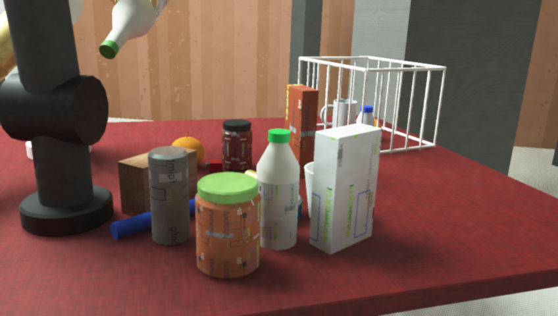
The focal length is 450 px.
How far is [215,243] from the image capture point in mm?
532

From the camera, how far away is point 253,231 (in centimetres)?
54.5

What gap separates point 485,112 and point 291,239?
5.005 ft

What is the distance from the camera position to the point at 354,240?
649 millimetres

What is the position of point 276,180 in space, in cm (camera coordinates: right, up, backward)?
(-0.4, -2.9, -59.6)

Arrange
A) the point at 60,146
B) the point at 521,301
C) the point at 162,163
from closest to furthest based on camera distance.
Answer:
the point at 162,163 → the point at 60,146 → the point at 521,301

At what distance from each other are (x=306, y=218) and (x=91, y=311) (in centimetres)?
35.8

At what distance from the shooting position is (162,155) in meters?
0.589

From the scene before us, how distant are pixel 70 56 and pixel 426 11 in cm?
139.8

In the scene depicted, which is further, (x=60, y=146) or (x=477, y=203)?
(x=477, y=203)

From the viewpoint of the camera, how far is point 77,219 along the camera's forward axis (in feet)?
2.111

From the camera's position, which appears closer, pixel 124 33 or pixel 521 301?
pixel 124 33

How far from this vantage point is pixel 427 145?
1.160m

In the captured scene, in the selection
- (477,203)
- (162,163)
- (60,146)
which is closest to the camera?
(162,163)

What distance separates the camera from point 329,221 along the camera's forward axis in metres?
0.607

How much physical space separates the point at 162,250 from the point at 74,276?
11.5 cm

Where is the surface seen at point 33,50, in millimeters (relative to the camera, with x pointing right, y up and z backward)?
(-320, 140, -580)

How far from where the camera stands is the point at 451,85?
5.840 ft

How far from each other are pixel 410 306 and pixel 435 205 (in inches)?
11.55

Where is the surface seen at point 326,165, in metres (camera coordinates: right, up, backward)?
(0.063, -0.010, -0.593)

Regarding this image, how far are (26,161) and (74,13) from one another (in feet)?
1.088

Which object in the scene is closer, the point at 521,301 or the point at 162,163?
the point at 162,163

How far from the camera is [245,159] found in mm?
935
